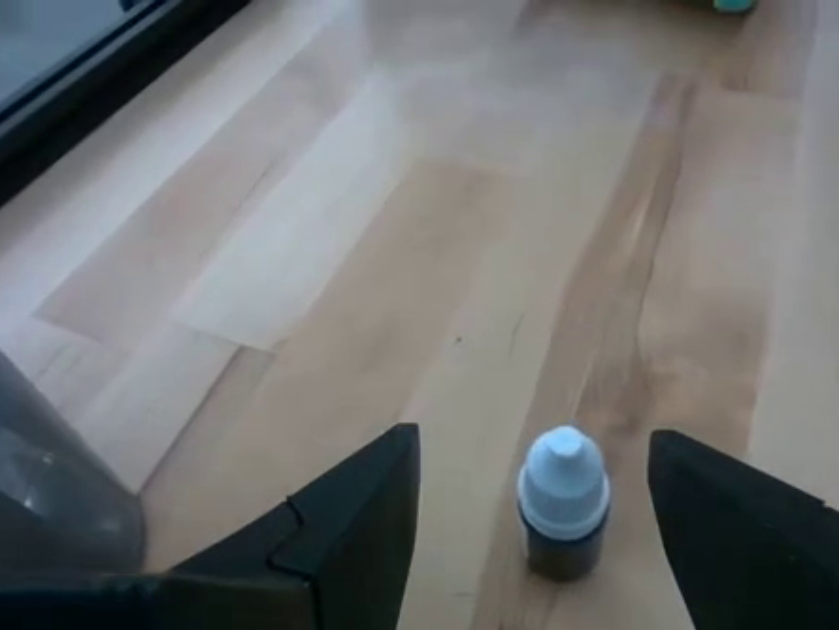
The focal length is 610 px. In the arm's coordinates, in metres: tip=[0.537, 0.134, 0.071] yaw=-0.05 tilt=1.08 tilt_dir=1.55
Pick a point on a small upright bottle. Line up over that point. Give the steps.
Small upright bottle: at (560, 500)
Where the gripper would land: (536, 458)
Gap right in the image ≈ 0.004 m
Gap up in the image ≈ -0.006 m
Image right, in the arm's axes = (cos(yaw), sin(yaw)) = (cos(-0.05), sin(-0.05)) = (0.999, -0.050)
Image up, in the arm's axes = (-sin(yaw), cos(yaw)) = (0.050, 0.999)
Move = gap right * image right + gap up * image up = 0.004 * (0.999, -0.050) + (-0.006) * (0.050, 0.999) = (0.004, -0.006) m
Target = tip + move = (0.537, 0.134) + (0.004, -0.006) = (0.541, 0.128) m
Distance to move = sqrt(0.004^2 + (-0.006)^2) = 0.007 m
Lined up before the move (within 0.02 m)? 0.007 < 0.02, so yes
